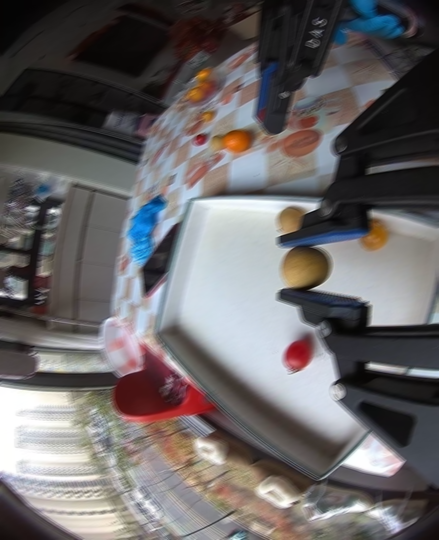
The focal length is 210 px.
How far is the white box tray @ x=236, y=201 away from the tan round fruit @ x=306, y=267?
roughly 15.1 centimeters
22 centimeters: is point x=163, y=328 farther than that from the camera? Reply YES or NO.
YES
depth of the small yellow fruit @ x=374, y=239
roughly 12.4 centimeters
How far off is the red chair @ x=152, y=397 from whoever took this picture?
roughly 73.5 centimeters
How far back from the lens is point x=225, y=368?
roughly 22.8 centimeters
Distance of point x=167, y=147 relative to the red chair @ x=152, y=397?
roughly 94.7 centimeters
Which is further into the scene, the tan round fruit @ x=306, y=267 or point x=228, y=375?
point x=228, y=375
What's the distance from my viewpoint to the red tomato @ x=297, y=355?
roughly 14.8 centimeters
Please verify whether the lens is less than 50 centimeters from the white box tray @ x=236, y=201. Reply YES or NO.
YES
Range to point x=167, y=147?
roughly 48.9 centimeters
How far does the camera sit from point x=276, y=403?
roughly 17.2 centimeters
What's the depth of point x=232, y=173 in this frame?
roughly 27.7 centimeters
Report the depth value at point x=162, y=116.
roughly 59.5 centimeters
